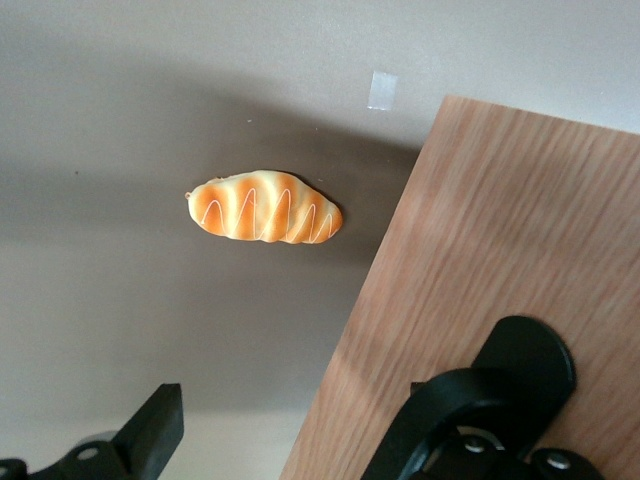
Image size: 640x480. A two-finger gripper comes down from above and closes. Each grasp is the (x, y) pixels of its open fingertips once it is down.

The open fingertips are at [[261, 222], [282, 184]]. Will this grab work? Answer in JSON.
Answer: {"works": false, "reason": "too_narrow"}

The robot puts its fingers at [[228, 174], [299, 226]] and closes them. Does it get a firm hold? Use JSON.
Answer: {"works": false, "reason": "finger_hits_object"}

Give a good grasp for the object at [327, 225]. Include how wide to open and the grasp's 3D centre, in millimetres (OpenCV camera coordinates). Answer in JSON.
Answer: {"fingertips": [[262, 242], [279, 158]], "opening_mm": 80, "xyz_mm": [-46, -38, 344]}

